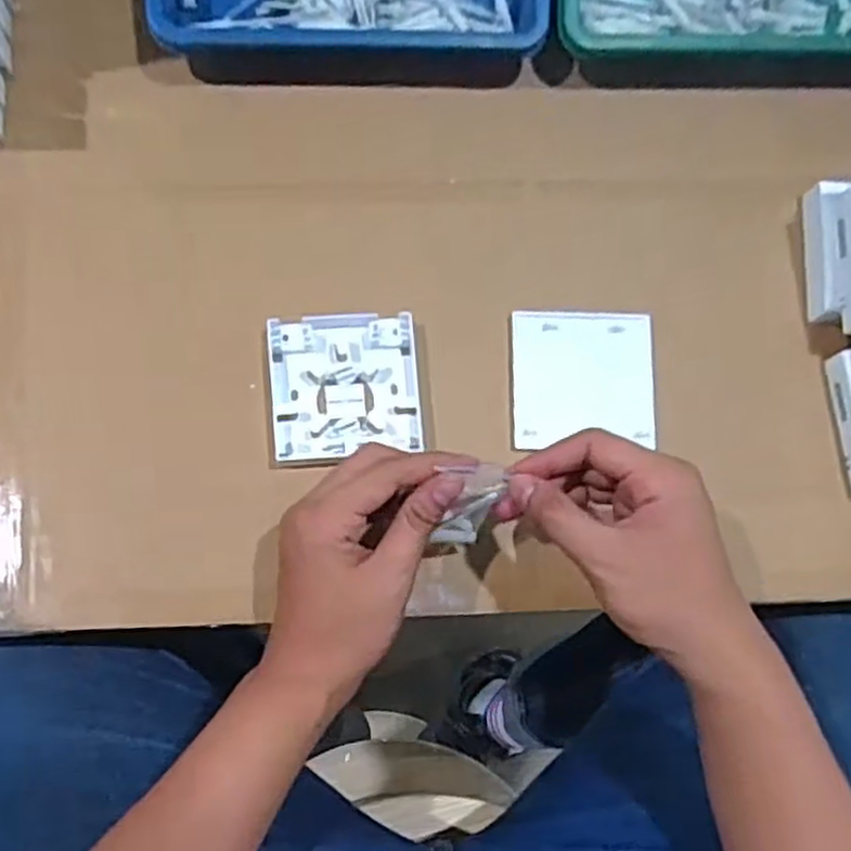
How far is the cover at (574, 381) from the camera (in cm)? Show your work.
Endpoints: (510, 381), (654, 381)
Actual span ≈ 8.8 cm
Span in pixels = 654 − 510 = 144 px
Focal length ≈ 820 px
Depth = focal length × actual span / span in pixels = 820 × 8.8 / 144 = 50.1 cm
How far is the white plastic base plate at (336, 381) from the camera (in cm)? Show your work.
Endpoints: (268, 389), (420, 389)
Actual span ≈ 9.1 cm
Span in pixels = 420 − 268 = 152 px
Depth = focal length × actual span / span in pixels = 820 × 9.1 / 152 = 49.1 cm
